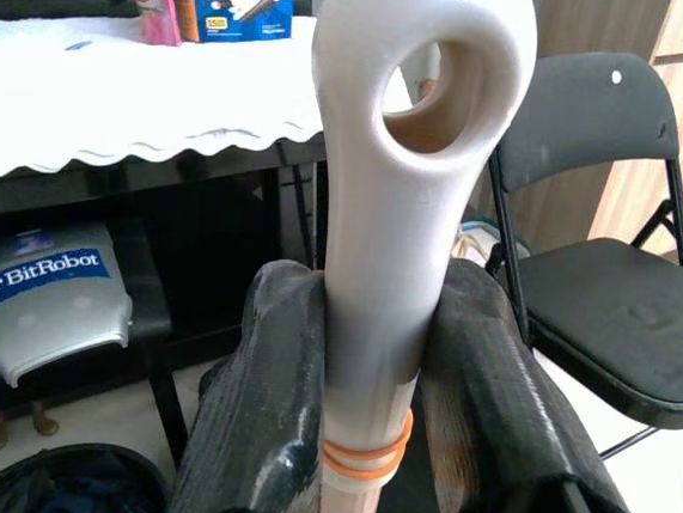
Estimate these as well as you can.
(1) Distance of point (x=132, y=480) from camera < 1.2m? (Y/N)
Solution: Y
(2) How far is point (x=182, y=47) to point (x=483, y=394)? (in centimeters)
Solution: 59.8cm
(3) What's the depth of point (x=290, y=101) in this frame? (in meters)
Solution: 0.588m
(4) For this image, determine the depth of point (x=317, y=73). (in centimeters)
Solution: 6.4cm
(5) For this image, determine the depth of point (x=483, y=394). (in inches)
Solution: 2.4in
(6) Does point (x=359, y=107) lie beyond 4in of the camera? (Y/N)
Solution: N
